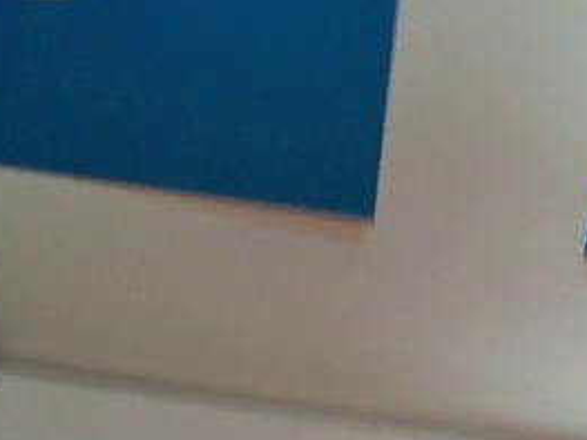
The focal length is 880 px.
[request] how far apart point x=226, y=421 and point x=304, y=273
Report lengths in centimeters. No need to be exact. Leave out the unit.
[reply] 11
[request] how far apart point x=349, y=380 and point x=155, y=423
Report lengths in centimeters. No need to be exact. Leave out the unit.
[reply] 12
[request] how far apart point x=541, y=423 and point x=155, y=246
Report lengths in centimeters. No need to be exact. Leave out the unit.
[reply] 27
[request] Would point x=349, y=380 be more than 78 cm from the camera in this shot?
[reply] no
